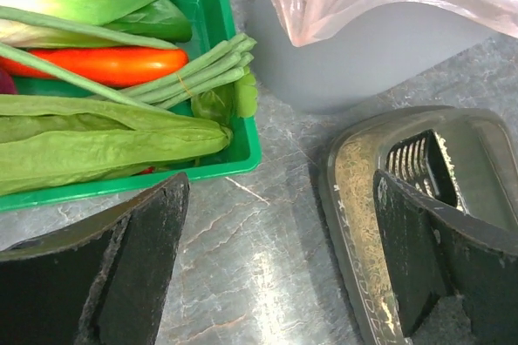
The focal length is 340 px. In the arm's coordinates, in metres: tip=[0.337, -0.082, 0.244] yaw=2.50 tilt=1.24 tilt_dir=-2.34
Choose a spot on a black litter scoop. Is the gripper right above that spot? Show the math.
Black litter scoop: pixel (450, 155)
Going straight down, the gripper lands at: (205, 228)
Offset right in the picture ≈ 0.327 m
Offset up in the picture ≈ 0.104 m
Picture right, in the arm's axes = (cos(yaw), sin(yaw)) = (cos(2.50), sin(2.50)) = (-0.801, 0.598)
Picture up, in the arm's axes = (-sin(yaw), cos(yaw)) = (-0.598, -0.801)
Move = offset right × picture right + offset up × picture up = 0.327 × (-0.801, 0.598) + 0.104 × (-0.598, -0.801) = (-0.324, 0.112) m
Target = tip + move = (0.337, -0.082) + (-0.324, 0.112) = (0.013, 0.030) m
Length of the move = √((-0.324)² + 0.112²) = 0.343 m
Lined up (within 0.02 m)? 0.343 ≥ 0.02, so no
